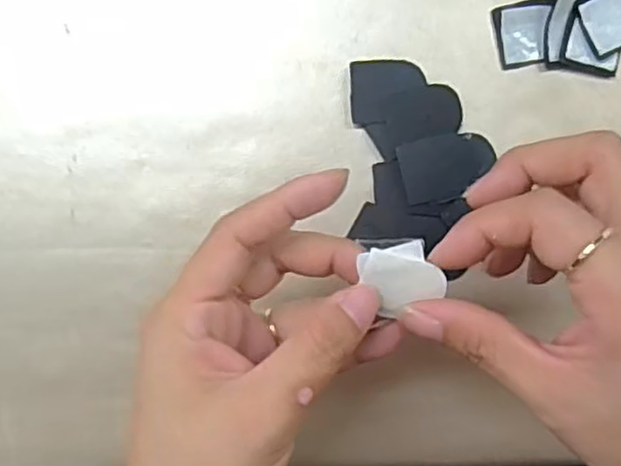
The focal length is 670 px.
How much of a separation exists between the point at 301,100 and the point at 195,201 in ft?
0.215

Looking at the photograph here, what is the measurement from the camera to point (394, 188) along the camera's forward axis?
0.297m

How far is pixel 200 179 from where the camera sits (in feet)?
0.984

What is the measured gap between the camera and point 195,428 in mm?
210

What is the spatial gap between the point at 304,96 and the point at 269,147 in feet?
0.092

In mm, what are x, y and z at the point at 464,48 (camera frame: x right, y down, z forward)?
(70, -83, 298)

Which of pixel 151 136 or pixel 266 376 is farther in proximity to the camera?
pixel 151 136

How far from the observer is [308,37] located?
11.69 inches

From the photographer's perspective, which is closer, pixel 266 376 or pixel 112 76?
pixel 266 376

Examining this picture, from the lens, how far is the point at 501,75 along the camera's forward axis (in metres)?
0.297

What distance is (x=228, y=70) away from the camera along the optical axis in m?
0.299

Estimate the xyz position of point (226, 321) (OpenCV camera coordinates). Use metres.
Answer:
(-0.028, 0.030, 0.226)

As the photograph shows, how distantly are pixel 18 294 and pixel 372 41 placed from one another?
199mm

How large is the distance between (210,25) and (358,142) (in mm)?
85

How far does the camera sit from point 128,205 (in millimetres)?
301

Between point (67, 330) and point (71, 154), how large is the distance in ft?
0.263

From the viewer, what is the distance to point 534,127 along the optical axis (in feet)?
0.971

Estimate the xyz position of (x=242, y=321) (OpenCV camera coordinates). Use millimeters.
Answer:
(-24, 31, 236)

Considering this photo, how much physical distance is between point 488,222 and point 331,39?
0.417ft

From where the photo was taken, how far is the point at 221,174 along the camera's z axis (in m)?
0.300

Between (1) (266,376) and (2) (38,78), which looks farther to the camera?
(2) (38,78)
